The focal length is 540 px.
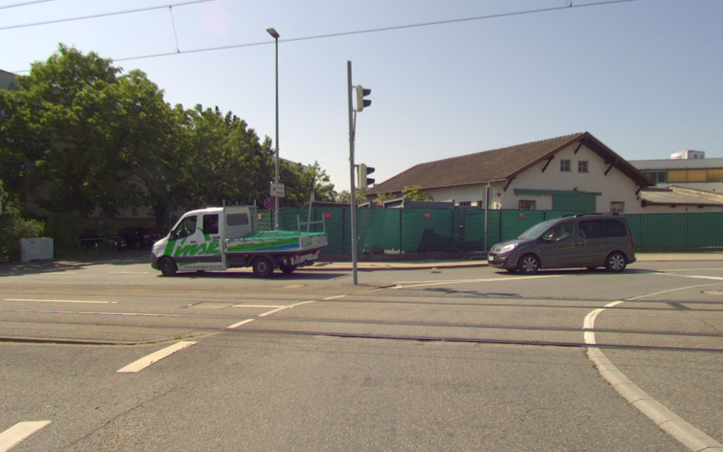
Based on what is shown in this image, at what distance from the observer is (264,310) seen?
968cm

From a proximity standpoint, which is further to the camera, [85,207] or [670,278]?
[85,207]

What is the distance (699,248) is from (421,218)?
44.2 ft

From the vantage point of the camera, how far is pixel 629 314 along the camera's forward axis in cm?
883

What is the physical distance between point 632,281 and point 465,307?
22.1 ft

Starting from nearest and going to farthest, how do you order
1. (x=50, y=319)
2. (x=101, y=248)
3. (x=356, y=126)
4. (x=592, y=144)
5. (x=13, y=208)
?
(x=50, y=319) → (x=356, y=126) → (x=13, y=208) → (x=101, y=248) → (x=592, y=144)

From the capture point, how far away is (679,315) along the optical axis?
28.2ft

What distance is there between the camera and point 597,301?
10490mm

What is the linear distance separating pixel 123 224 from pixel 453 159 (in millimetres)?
29209

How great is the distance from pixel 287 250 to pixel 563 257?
847 cm

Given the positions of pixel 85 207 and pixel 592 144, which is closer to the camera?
pixel 85 207

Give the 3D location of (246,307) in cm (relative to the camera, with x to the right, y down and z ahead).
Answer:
(-215, 149, 1000)

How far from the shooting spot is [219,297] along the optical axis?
39.1ft

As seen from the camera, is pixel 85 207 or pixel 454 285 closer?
pixel 454 285

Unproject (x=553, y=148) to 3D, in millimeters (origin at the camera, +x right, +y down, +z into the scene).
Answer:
(12872, -5082, 36356)

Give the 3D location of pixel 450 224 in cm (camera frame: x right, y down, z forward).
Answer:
(376, -7, 2283)

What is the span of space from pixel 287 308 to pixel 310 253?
21.2 ft

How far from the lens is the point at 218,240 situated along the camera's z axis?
17.2 metres

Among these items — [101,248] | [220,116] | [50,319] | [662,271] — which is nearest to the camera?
[50,319]

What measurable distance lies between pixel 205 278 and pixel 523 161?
2548 centimetres

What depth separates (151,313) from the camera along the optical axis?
31.4 ft

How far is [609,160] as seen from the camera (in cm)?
3822

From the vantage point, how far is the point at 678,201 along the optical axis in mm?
48384
